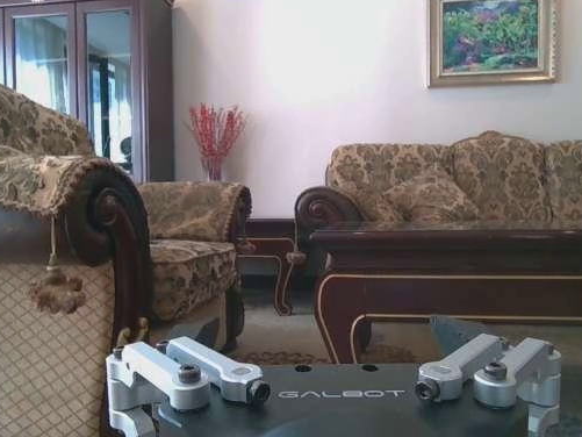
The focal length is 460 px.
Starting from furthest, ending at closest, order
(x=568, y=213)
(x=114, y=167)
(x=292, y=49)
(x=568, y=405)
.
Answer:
1. (x=292, y=49)
2. (x=568, y=213)
3. (x=568, y=405)
4. (x=114, y=167)

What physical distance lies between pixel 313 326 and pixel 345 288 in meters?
1.146

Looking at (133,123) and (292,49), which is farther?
(292,49)

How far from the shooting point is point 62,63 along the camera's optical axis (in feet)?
9.976

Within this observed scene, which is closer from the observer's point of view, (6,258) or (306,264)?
(6,258)

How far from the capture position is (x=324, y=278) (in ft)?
3.526

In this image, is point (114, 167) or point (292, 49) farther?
point (292, 49)

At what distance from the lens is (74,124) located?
71.79 inches

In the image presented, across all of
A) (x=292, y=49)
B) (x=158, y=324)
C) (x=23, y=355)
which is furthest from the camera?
(x=292, y=49)

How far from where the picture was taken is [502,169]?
8.712 ft

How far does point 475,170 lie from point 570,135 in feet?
2.480

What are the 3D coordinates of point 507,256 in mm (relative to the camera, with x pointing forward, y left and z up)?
(992, -475, -83)

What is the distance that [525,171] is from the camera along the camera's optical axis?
8.649ft

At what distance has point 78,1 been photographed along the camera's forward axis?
9.645 ft

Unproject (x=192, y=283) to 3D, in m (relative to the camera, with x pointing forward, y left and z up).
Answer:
(1.229, 0.264, -0.173)

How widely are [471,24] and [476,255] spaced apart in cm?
247.9

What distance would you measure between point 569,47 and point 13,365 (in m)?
3.329

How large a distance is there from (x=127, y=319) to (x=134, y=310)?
29 mm

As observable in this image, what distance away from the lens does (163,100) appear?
10.250ft

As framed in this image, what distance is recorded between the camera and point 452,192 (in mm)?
2540

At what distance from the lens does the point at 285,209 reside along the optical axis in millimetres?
3172

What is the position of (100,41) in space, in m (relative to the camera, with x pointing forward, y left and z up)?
(2.981, 1.234, 1.148)

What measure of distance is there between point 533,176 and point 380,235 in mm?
2042
